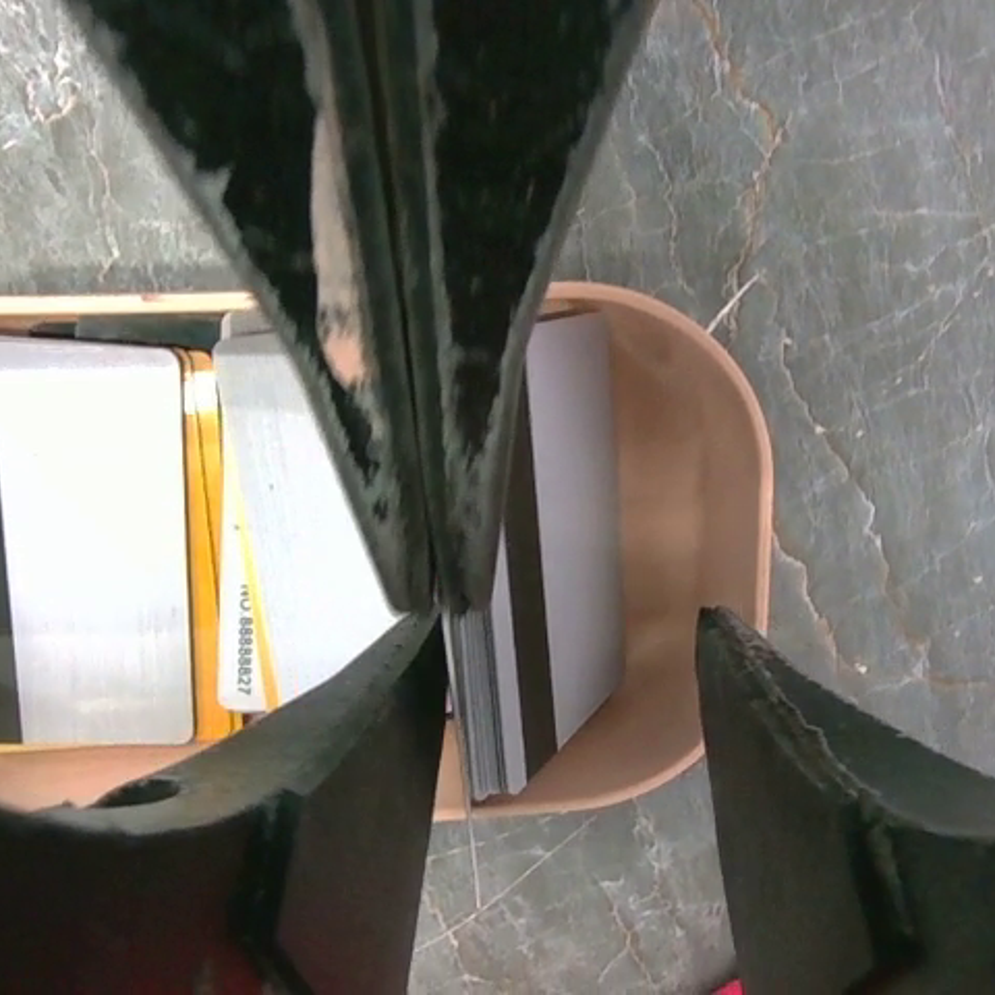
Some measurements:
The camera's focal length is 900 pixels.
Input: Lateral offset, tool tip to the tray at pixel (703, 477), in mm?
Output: 31 mm to the right
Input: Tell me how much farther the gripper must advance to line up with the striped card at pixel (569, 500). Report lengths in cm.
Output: around 3.7 cm
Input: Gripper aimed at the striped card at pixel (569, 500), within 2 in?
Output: yep
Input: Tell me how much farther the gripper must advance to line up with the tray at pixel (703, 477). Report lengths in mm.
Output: around 50 mm
